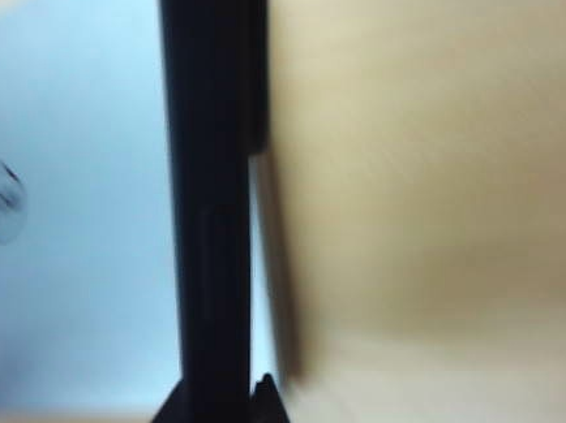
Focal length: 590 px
What's the difference between how far point (5, 224) is and how far point (162, 323) is from the camera? About 0.060 metres
So how far is point (411, 322) from point (497, 11)? About 0.118 metres
Tell me the distance from the camera to point (497, 11). About 0.209 metres
